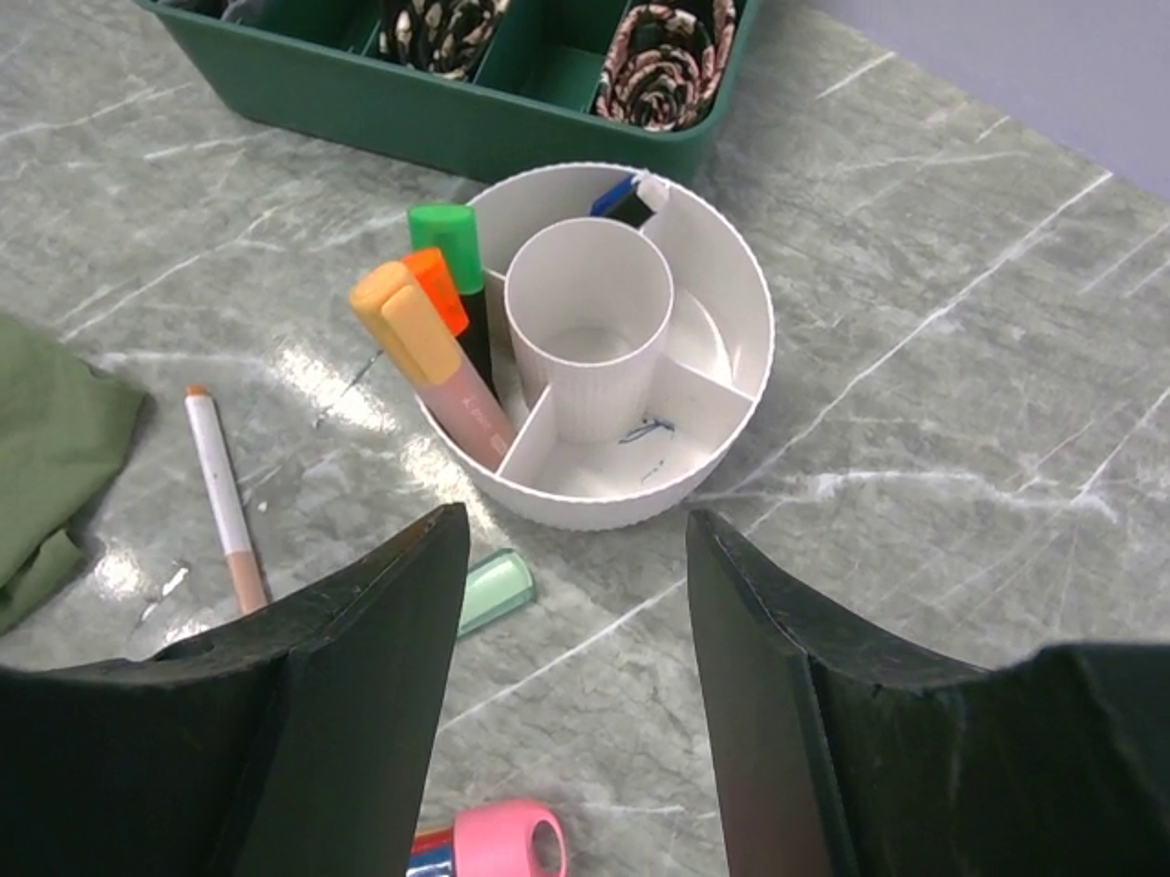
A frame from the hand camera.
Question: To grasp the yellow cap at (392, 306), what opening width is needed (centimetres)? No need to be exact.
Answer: 2 cm.

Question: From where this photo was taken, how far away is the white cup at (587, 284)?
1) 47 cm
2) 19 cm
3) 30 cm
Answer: 3)

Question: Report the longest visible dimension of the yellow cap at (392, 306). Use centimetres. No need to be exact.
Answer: 5 cm.

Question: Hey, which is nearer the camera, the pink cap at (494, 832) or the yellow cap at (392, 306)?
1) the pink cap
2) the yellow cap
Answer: 2)

